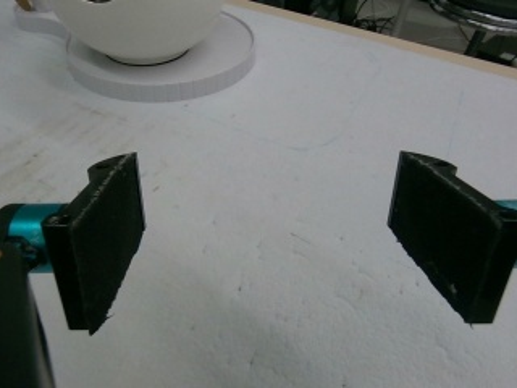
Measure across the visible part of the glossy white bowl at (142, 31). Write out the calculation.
Real span: about 9.9 cm
Opposite edges: (71, 32), (207, 32)
Span in the image = 207 - 71 = 136 px
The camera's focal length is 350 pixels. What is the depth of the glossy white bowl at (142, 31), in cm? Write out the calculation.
Depth = focal length * real span / span in the image = 350 * 9.9 / 136 = 25.5 cm
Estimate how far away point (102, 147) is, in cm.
23.0
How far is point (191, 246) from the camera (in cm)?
18.0
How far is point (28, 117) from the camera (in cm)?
25.1
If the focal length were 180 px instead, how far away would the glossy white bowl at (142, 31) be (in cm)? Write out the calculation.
Depth = focal length * real span / span in the image = 180 * 9.9 / 136 = 13.1 cm
